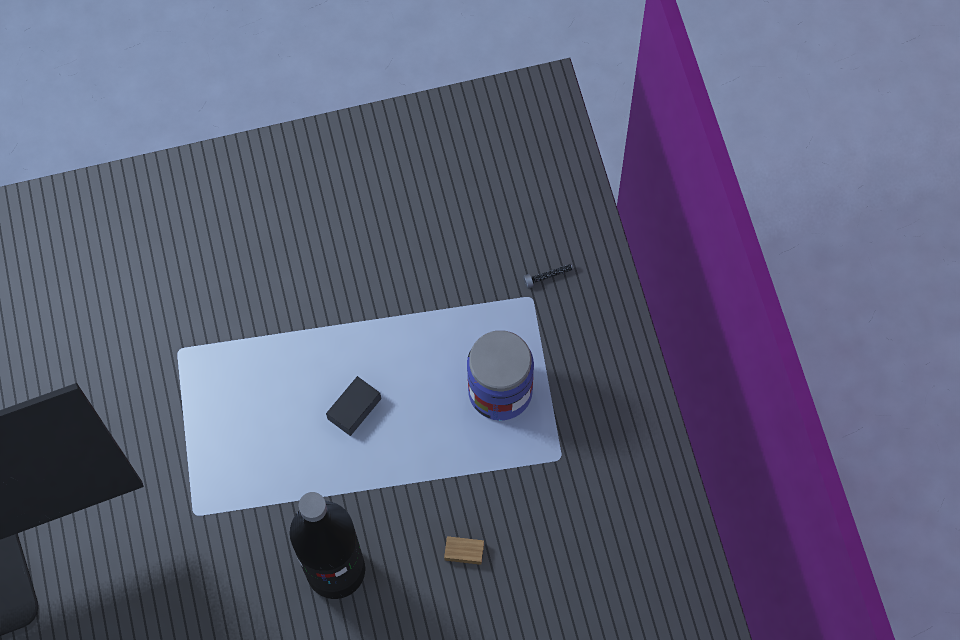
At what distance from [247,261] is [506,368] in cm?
42.6

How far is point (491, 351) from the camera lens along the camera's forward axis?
2.210 metres

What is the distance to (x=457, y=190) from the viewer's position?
7.981 ft

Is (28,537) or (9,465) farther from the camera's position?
(28,537)

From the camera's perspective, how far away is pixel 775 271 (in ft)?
11.079

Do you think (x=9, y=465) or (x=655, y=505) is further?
(x=655, y=505)

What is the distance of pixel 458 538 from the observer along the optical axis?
87.86 inches

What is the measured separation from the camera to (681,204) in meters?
2.523

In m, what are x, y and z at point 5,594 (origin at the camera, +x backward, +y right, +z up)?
(-2.216, -0.601, -0.348)

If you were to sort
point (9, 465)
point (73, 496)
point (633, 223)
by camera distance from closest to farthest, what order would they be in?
point (9, 465)
point (73, 496)
point (633, 223)

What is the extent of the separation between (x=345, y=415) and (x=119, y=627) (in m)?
0.391

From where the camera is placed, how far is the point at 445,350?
234.4cm

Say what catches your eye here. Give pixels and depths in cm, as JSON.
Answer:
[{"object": "bottle", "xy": [327, 547], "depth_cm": 202.9}, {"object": "jar", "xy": [500, 375], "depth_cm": 219.8}]

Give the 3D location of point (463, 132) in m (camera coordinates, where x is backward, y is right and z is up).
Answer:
(-2.466, -0.023, 0.264)

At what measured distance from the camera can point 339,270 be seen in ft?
7.839

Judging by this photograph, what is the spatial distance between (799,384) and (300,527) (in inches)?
24.87

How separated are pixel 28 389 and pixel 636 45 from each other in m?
1.674

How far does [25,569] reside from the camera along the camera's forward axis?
7.311 ft
